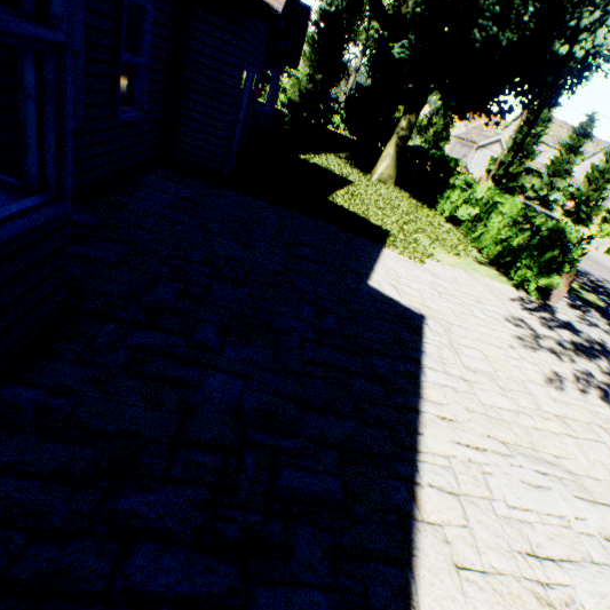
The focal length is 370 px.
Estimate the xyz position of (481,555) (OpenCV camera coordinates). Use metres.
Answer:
(1.26, 1.79, 2.49)

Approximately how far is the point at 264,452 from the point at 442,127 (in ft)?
200

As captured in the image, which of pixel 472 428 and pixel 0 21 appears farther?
pixel 472 428

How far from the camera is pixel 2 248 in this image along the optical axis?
2.26 meters

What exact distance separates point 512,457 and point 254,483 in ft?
8.68

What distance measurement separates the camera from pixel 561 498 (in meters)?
3.22

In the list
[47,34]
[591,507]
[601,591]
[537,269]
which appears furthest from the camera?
[537,269]

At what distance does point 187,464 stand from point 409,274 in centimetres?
589

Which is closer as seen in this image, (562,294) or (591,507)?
(591,507)

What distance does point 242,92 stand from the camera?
8781mm

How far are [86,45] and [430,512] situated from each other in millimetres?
6045

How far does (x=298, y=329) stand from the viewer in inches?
168

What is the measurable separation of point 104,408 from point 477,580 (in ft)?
9.18

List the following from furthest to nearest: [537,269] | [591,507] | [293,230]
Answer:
[537,269], [293,230], [591,507]

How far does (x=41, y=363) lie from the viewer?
2.79 meters

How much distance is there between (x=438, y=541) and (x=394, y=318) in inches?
127

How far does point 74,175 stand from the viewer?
16.5ft

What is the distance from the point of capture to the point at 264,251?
19.3ft

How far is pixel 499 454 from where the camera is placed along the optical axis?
347 cm

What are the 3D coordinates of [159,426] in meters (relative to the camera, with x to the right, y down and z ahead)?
(-1.02, 0.86, 2.63)

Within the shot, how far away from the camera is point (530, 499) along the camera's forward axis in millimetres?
3090

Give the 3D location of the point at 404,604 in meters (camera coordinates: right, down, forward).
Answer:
(0.59, 1.77, 2.08)

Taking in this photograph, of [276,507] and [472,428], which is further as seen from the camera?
[472,428]
